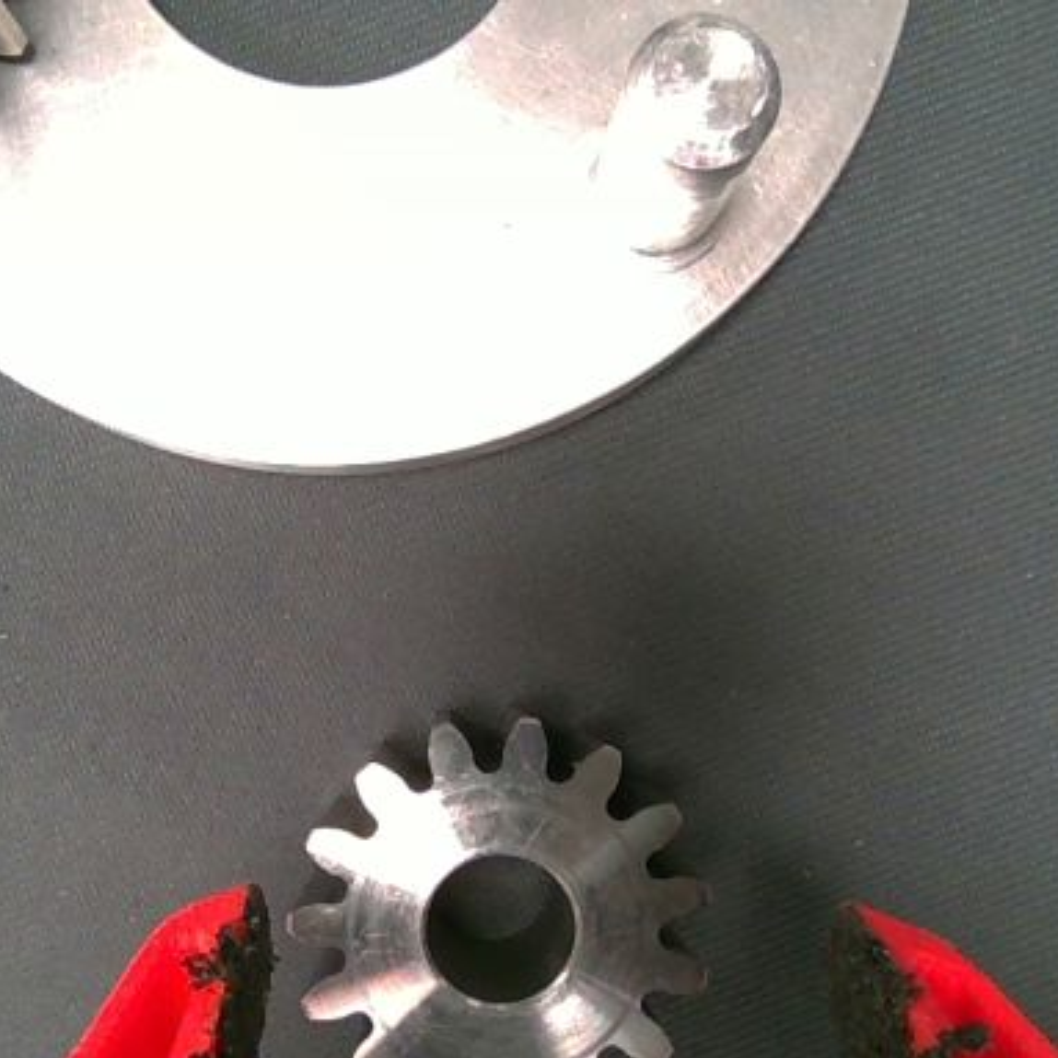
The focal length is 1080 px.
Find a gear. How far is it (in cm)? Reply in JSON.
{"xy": [470, 1037], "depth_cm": 10.6}
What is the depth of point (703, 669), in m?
0.131
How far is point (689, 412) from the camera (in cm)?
13.0
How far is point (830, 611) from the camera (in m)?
0.131
